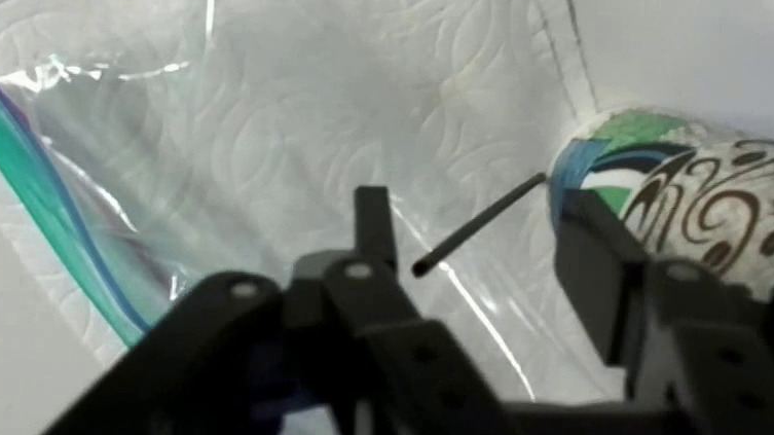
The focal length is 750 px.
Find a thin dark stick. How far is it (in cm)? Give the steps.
Location: (435, 257)
Edges: (413, 273), (541, 173)
Size in the image = √((541 − 413)² + (273 − 173)²) = 162 px
True size ≈ 5.5 cm
Distance = focal length × true size / size in the image = 750 × 5.5 / 162 = 25.5 cm
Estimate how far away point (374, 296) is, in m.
0.12
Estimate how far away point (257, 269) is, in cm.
24.7
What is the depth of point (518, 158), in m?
0.25
